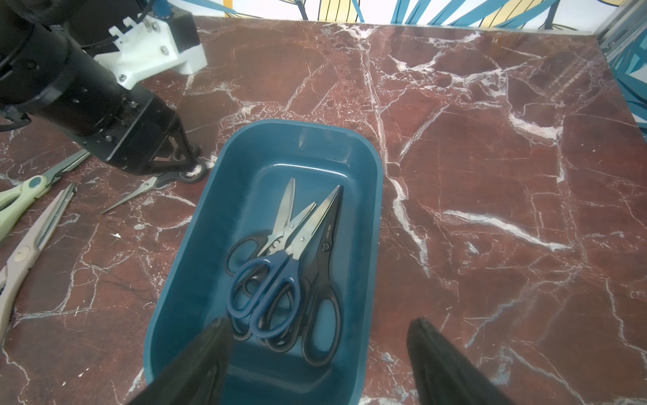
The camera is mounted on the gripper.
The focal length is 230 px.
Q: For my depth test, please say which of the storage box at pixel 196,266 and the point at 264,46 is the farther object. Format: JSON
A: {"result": "point at 264,46"}
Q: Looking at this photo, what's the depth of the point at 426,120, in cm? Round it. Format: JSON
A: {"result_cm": 32}
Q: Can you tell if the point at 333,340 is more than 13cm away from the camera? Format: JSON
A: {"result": true}
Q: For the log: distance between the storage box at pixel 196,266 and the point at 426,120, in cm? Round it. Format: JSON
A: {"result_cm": 33}
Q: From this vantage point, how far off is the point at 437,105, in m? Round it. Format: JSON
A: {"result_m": 0.33}
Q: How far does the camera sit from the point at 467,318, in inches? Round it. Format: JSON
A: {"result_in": 9}
